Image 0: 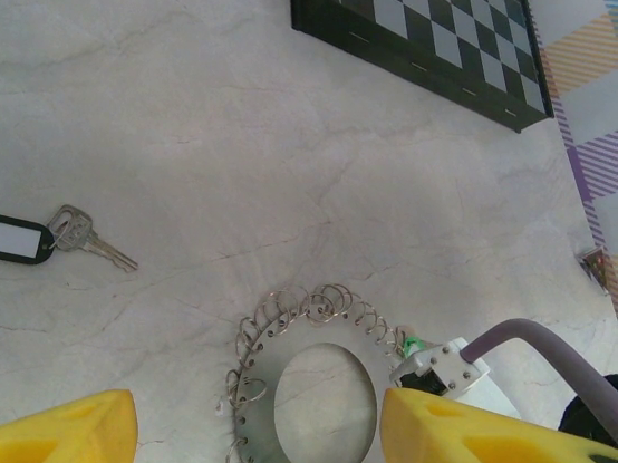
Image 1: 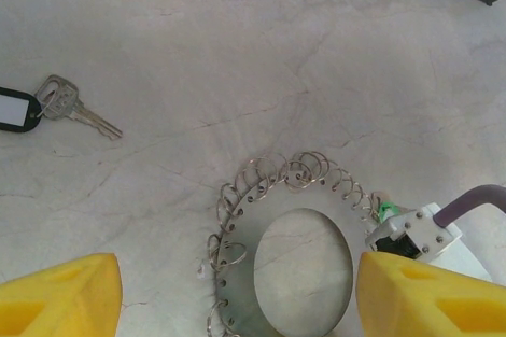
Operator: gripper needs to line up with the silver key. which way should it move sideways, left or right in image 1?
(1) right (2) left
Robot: 2
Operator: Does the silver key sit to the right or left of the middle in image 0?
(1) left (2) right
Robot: 1
